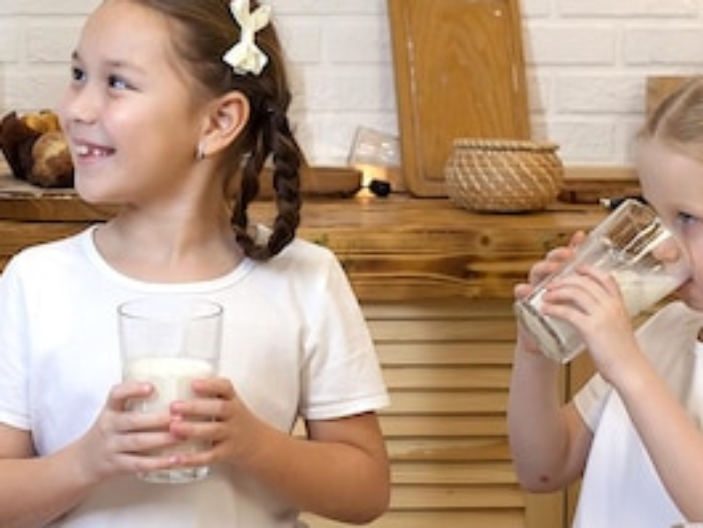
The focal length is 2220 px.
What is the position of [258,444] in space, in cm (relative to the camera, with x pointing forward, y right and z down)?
(213, -9, 17)

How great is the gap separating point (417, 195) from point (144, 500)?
1.52 m

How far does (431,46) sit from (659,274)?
5.29 ft

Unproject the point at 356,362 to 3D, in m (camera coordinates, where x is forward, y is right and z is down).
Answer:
(2.35, 0.01, 0.10)

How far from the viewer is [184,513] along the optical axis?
225cm

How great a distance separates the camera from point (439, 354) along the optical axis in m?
3.39

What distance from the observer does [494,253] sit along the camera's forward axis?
3329 mm

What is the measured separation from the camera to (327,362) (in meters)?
2.35

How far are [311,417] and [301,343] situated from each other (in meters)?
0.08

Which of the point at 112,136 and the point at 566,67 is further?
the point at 566,67

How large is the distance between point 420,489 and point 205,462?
151 cm

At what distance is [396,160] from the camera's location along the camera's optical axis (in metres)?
3.81

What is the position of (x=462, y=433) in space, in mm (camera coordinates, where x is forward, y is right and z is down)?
(3422, 169, 259)

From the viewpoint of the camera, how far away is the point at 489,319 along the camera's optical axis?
3403mm

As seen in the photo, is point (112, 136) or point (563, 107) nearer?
point (112, 136)

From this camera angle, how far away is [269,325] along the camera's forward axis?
2.32 m

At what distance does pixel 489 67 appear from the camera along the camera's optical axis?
12.4ft

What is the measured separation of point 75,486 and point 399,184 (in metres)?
1.72

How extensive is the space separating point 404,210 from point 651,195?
1.15m

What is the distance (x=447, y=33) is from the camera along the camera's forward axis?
3784mm

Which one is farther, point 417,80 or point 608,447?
point 417,80
